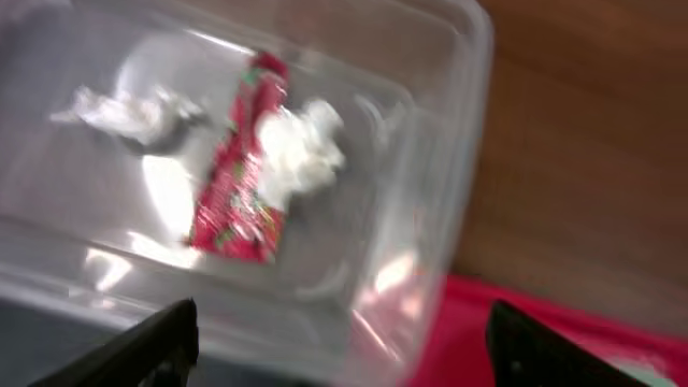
From the end effector fingertips to the red-and-white wrapper @ (242,176) it is 15.1 centimeters.
The separation between the fingertips and the crumpled white tissue @ (301,151) measures 14.1 centimeters.
